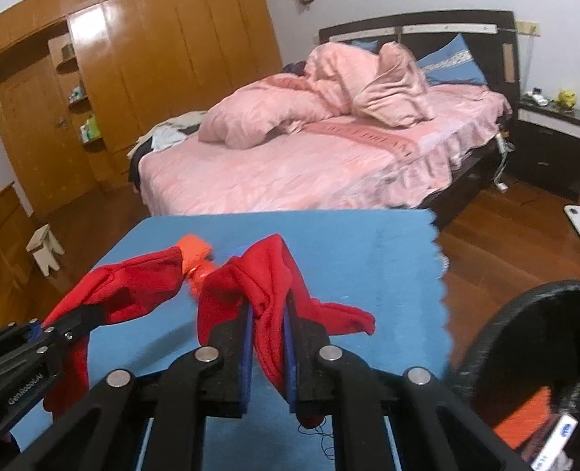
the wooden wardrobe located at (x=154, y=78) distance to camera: 2.43 m.
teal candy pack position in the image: Teal candy pack not found.
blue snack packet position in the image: Blue snack packet not visible.
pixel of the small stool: (x=46, y=252)
